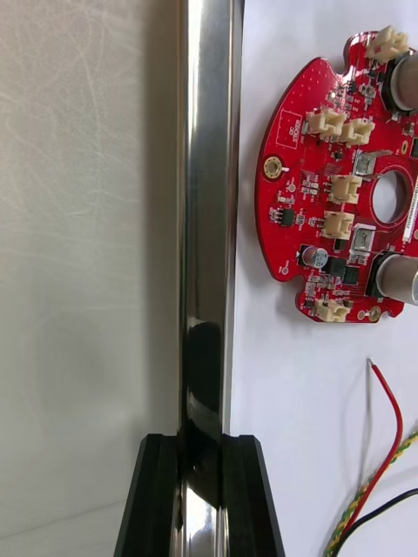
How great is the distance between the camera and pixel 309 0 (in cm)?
10.8

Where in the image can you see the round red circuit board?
(340, 192)

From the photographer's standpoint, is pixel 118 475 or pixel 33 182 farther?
pixel 118 475

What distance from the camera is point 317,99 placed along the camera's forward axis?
0.365ft

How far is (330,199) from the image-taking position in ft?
0.397

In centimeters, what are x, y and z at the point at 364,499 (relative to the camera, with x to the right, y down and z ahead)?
(7.9, 10.7, 16.4)

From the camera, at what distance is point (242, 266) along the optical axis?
120 millimetres

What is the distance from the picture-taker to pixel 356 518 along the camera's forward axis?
0.544 ft

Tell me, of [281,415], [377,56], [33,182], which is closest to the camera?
[33,182]

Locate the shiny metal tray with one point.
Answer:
[207,174]

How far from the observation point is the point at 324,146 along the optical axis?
11.6cm

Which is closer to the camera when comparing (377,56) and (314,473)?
(377,56)

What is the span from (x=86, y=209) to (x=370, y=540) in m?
0.207

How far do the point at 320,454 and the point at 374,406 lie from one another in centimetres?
3.3

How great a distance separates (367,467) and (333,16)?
185mm

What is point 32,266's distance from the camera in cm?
9.6

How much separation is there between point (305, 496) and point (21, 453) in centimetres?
12.0

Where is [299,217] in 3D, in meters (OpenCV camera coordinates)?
(0.034, -0.021, 0.119)

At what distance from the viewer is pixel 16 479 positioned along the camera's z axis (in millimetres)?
107
